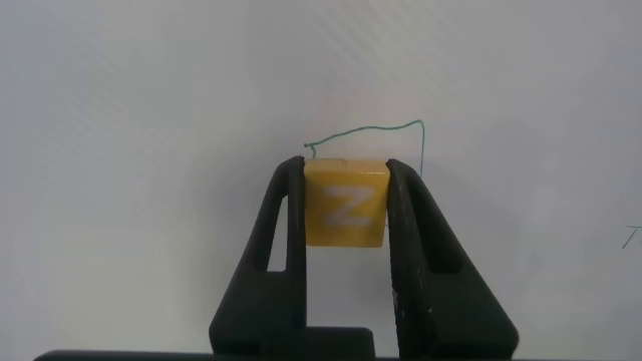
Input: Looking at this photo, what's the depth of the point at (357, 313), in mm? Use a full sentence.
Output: Measured from the camera, the point at (357, 313) is 182 millimeters away.
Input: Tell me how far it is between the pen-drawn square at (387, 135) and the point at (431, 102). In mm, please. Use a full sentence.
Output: The direct distance between the pen-drawn square at (387, 135) and the point at (431, 102) works out to 22 millimeters.
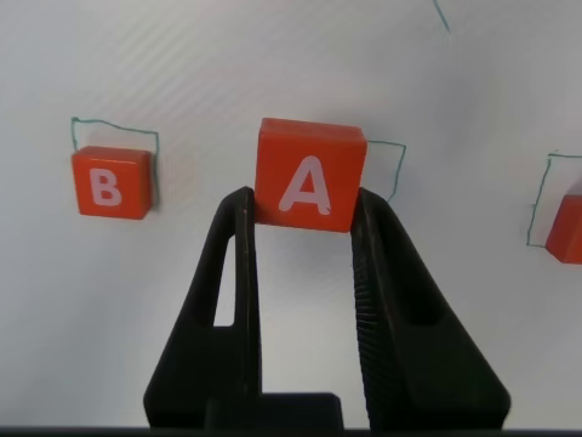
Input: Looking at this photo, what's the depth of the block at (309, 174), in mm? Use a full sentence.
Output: Measured from the camera, the block at (309, 174) is 115 millimeters away.
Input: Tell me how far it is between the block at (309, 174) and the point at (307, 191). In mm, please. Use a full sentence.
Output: The direct distance between the block at (309, 174) and the point at (307, 191) works out to 5 millimeters.
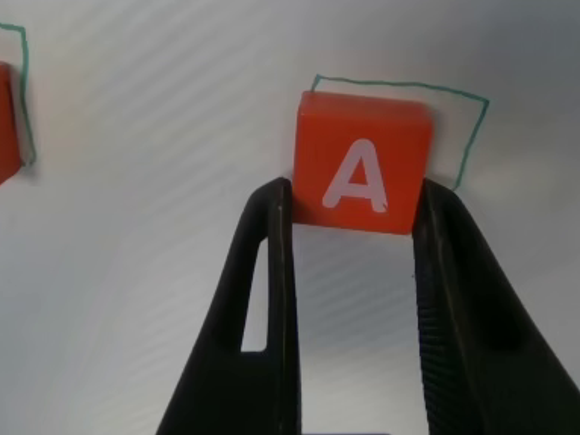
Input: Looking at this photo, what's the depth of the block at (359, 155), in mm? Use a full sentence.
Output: Measured from the camera, the block at (359, 155) is 111 millimeters away.
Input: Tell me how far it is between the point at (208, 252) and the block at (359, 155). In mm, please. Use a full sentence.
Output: The direct distance between the point at (208, 252) and the block at (359, 155) works out to 56 millimeters.
